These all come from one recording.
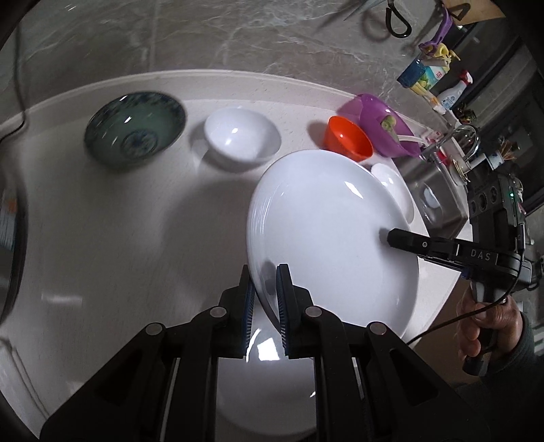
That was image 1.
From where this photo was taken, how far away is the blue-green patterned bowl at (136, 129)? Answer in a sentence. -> I'd say 24.1 centimeters.
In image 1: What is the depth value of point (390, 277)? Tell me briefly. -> Roughly 16.4 centimeters.
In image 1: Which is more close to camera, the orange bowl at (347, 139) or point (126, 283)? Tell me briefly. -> Point (126, 283), by the look of it.
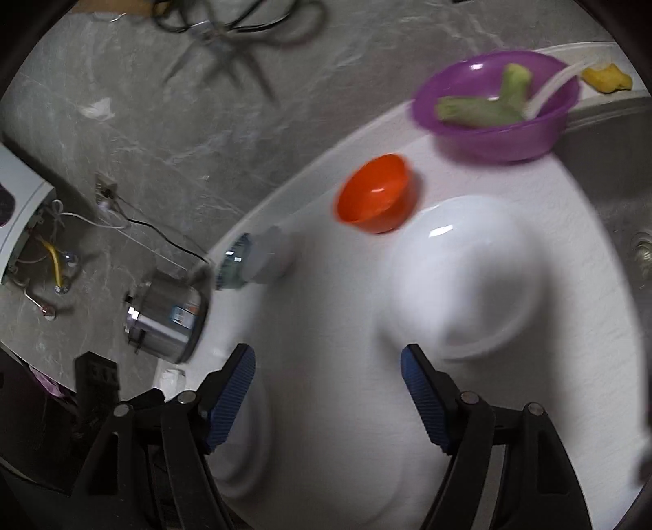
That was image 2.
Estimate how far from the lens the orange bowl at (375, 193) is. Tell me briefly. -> Approximately 30.6 centimeters.
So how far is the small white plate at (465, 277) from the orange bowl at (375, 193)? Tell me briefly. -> Close to 17.2 centimeters.
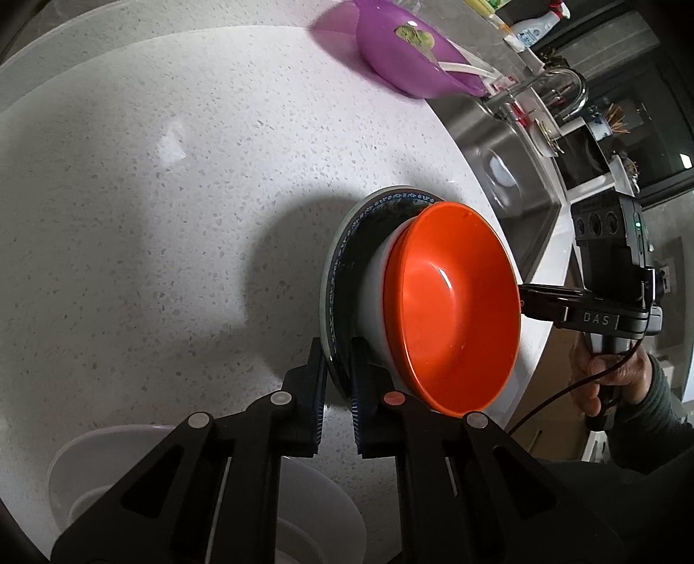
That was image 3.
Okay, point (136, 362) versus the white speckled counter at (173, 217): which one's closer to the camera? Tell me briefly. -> Point (136, 362), by the look of it.
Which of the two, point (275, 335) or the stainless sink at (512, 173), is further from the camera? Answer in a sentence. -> The stainless sink at (512, 173) is further.
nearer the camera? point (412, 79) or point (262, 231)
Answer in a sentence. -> Point (262, 231) is closest.
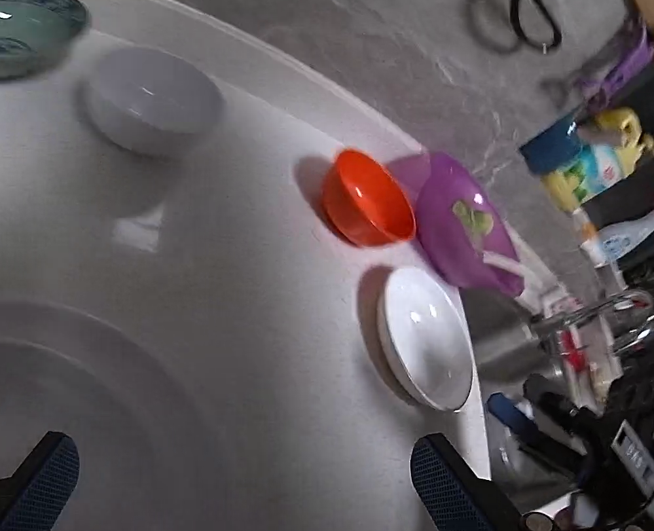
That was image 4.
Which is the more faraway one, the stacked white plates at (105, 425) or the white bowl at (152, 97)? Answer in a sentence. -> I'd go with the white bowl.
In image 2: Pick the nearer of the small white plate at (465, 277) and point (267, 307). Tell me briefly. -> Should be the small white plate at (465, 277).
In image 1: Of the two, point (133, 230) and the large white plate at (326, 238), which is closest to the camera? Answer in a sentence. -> It's the large white plate at (326, 238).
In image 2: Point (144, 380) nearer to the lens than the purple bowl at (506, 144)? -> no
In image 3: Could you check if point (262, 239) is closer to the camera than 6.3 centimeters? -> no
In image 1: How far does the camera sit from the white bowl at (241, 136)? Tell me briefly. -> 30.5 centimeters from the camera.
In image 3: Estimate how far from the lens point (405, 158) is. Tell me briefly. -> 22.9 centimeters.
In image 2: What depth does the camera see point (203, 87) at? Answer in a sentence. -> The depth is 26.7 centimeters.
